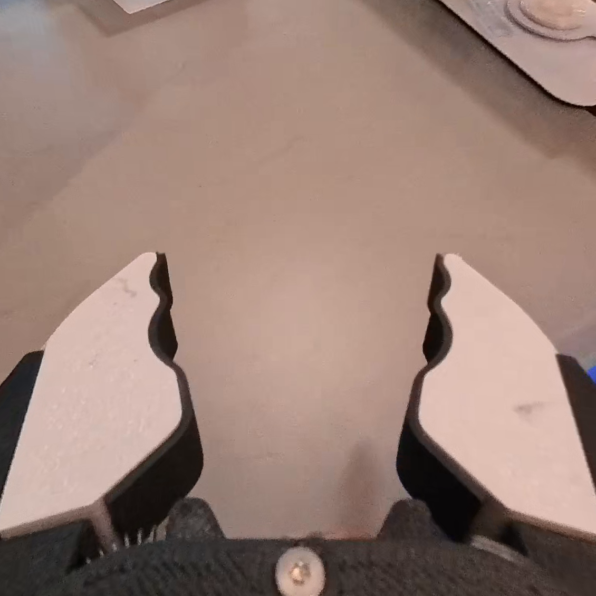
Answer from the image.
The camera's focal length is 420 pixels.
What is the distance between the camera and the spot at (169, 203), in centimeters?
About 27.9 cm
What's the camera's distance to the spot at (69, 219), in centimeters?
About 26.9 cm
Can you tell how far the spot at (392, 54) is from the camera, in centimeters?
About 36.5 cm
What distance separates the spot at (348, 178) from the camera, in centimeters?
About 29.8 cm
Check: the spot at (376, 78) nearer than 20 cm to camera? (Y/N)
N
